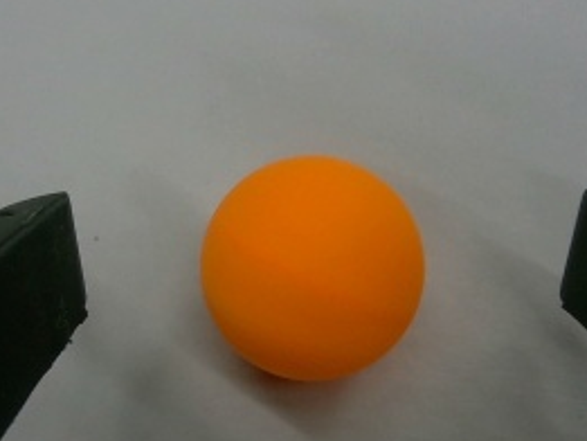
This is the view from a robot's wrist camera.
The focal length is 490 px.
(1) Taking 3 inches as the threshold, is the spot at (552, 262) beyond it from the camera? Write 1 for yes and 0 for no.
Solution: 1
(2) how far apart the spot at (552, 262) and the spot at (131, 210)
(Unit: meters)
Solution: It's about 0.099 meters.
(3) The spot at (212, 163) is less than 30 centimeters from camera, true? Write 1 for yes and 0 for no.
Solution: 1
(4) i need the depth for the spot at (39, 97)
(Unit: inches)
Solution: Roughly 5.3 inches from the viewpoint.
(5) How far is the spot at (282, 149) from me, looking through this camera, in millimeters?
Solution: Roughly 125 millimeters.
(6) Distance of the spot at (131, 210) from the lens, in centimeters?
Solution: That's 11.9 centimeters.
